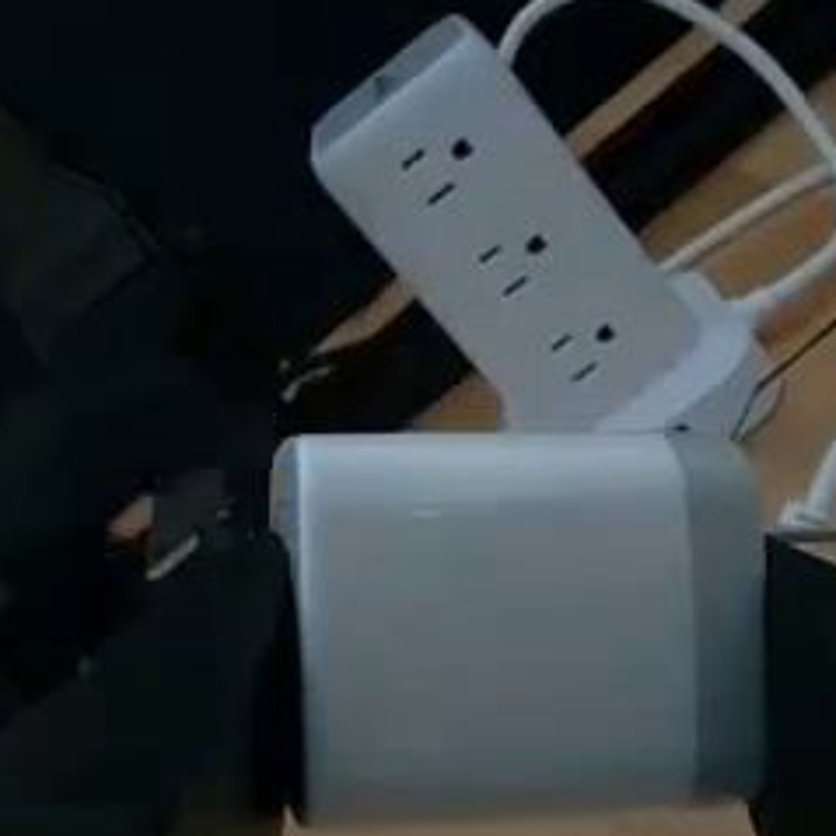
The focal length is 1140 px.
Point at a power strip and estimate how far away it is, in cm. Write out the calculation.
Location: (613, 351)
Opposite edges: (460, 344), (609, 207)
Apparent size = √((609 - 460)² + (344 - 207)²) = 202 px
Real size ≈ 5.9 cm
Distance from the camera = focal length · real size / apparent size = 1140 · 5.9 / 202 = 33.3 cm
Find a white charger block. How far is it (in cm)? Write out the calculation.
Location: (529, 564)
Opposite edges: (298, 632), (759, 608)
Apparent size = √((759 - 298)² + (632 - 608)²) = 462 px
Real size ≈ 3.7 cm
Distance from the camera = focal length · real size / apparent size = 1140 · 3.7 / 462 = 9.1 cm
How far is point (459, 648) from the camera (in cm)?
8.6
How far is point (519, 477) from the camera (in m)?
0.090
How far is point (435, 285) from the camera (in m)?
0.330
